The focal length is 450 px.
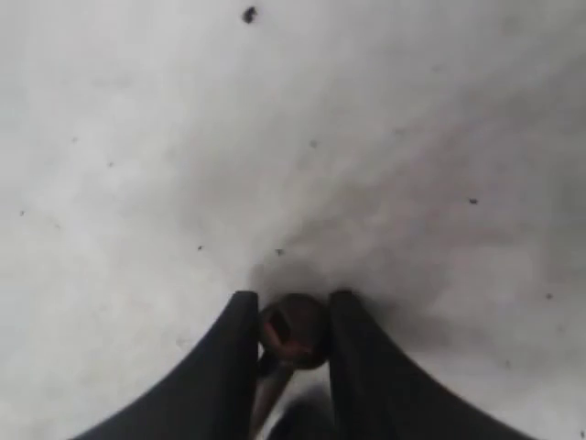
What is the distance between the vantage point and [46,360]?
0.513 ft

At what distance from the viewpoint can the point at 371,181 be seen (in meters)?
0.11

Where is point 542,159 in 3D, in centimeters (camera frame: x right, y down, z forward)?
(5.4, -0.9, 9.7)

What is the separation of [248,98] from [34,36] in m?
0.06

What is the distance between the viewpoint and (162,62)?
0.372 ft

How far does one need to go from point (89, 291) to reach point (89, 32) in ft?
0.26

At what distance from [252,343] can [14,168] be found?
9.2cm

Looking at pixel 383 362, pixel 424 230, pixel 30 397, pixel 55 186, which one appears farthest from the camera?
pixel 30 397

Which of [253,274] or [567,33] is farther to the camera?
[253,274]

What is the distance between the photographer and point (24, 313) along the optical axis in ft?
0.50

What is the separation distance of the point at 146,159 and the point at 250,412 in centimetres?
7.0

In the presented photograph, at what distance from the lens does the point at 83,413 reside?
0.16 metres

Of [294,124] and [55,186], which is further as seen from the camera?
[55,186]

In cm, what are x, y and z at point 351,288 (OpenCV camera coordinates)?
(1.5, 2.3, 11.8)

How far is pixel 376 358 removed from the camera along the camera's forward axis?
83mm

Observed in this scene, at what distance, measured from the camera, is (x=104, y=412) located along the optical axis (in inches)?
6.13

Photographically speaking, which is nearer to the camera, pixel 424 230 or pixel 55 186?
pixel 424 230

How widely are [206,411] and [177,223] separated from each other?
68 mm

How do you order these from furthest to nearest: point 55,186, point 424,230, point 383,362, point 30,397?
point 30,397 > point 55,186 > point 424,230 > point 383,362

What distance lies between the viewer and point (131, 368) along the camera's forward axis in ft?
0.48

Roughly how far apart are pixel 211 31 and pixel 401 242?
69mm

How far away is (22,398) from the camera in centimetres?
16.6

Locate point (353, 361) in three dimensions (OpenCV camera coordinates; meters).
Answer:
(0.011, 0.030, 0.085)
